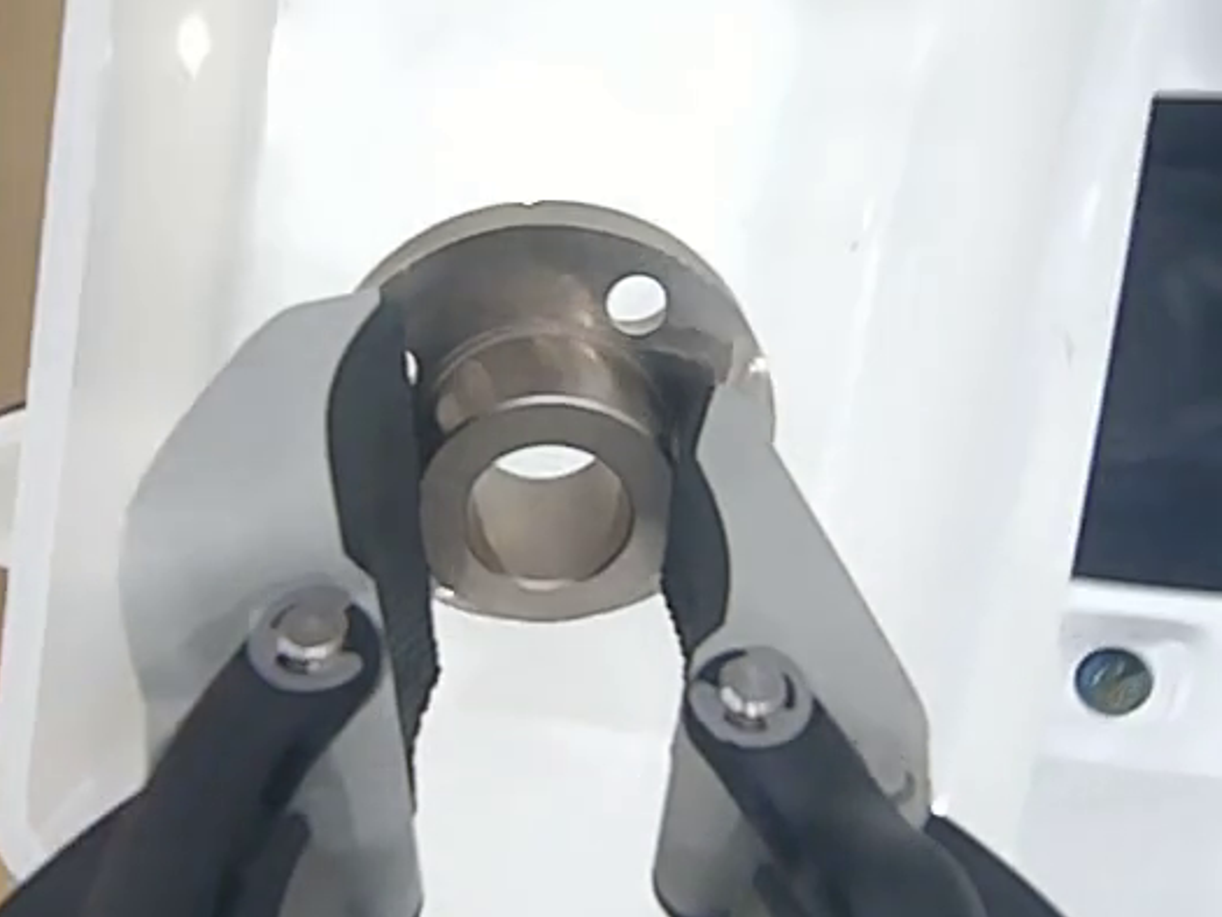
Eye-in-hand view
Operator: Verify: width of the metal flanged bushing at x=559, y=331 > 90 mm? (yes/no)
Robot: no
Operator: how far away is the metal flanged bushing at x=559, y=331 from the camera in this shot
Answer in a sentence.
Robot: I'd say 123 mm.
